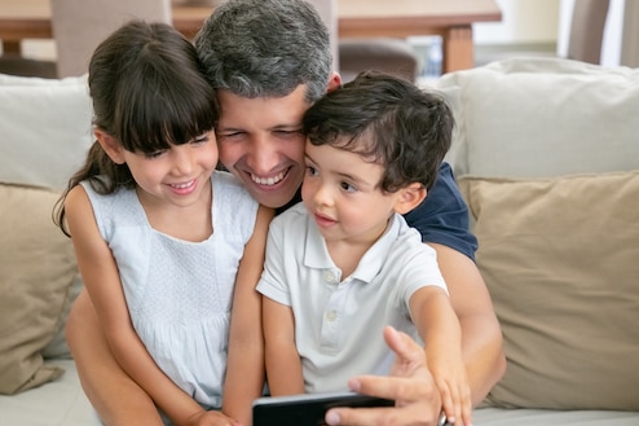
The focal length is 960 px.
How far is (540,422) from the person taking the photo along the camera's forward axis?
67.4 inches

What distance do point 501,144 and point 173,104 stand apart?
0.86 meters

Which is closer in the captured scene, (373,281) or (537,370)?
(373,281)

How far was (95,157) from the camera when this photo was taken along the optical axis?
142 centimetres

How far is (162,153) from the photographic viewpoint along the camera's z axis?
4.15 feet

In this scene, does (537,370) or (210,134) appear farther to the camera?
(537,370)

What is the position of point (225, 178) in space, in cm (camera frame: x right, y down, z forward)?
(-14, -5, 144)

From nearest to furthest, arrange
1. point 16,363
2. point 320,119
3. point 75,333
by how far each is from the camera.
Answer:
point 320,119 → point 75,333 → point 16,363

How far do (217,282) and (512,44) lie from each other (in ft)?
15.5

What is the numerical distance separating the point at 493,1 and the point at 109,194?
7.91 feet

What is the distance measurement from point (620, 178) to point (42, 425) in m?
1.15

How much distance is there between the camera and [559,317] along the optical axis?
1728mm

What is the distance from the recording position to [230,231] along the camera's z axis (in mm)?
1409

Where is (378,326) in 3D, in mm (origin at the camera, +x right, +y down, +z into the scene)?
(82, 159, 1345)

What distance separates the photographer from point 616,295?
1704mm

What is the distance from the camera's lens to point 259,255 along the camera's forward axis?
141cm

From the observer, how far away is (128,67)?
1.24 m

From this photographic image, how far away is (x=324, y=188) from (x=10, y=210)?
0.85m

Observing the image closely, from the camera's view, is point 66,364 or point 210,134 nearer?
point 210,134

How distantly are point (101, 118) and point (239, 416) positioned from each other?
457 mm

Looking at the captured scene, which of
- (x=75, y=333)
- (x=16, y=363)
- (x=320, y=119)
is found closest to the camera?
(x=320, y=119)

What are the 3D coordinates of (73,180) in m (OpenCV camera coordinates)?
(-0.37, -0.05, 1.45)

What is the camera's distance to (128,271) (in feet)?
4.56
